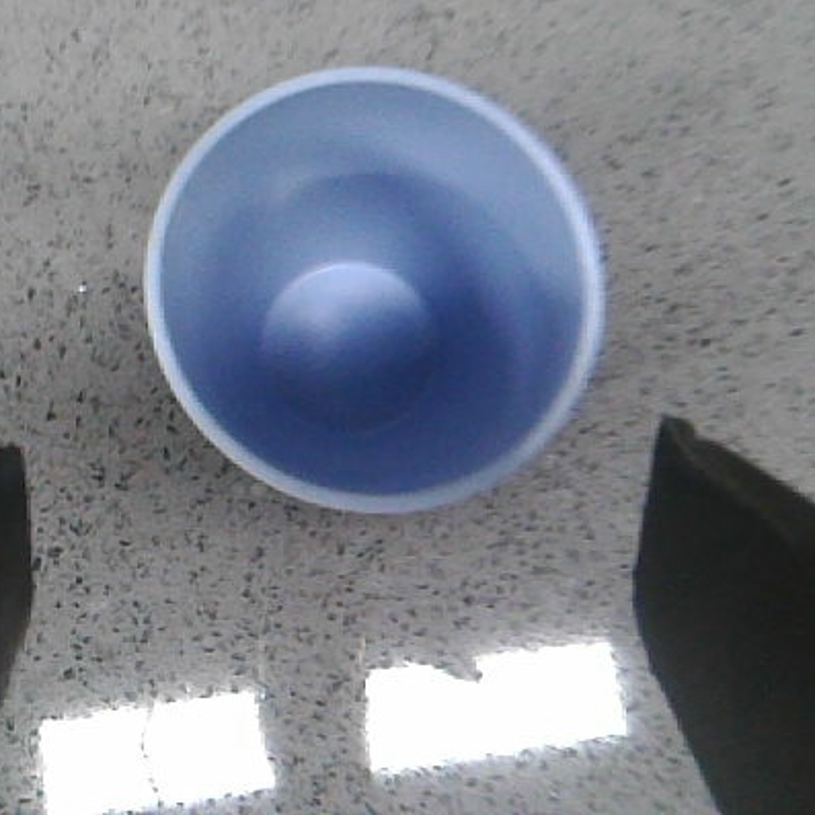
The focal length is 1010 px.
Query: Along the approach direction, how far is the blue cup past the fingertips?
Result: 16.2 centimetres.
Query: Lateral offset, tool tip to the blue cup?
Result: Right 1.4 centimetres.
